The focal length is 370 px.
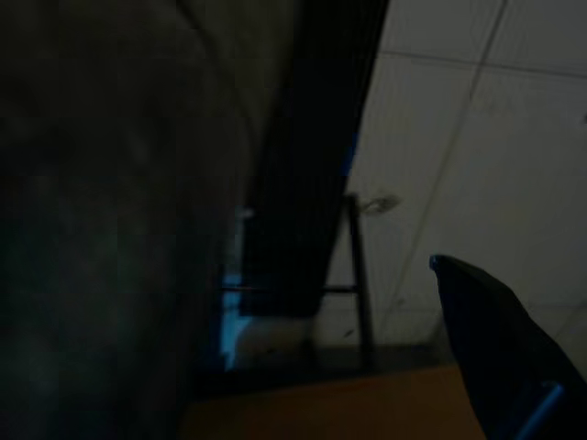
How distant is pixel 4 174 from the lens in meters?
0.089

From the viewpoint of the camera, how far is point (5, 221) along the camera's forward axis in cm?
8.8

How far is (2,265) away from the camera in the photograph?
0.087 m

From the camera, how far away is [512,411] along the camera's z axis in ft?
0.262

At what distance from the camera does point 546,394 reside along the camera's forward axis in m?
0.075

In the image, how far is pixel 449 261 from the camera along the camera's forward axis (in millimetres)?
111
